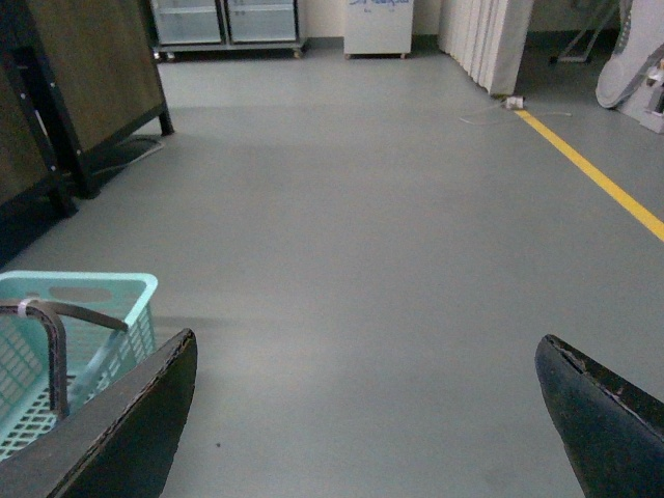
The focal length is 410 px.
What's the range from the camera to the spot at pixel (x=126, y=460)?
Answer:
71 millimeters
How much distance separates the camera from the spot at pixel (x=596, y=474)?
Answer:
80 millimeters
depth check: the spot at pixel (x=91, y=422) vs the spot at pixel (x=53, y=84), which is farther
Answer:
the spot at pixel (x=53, y=84)
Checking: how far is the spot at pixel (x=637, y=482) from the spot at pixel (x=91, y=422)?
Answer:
94 millimeters
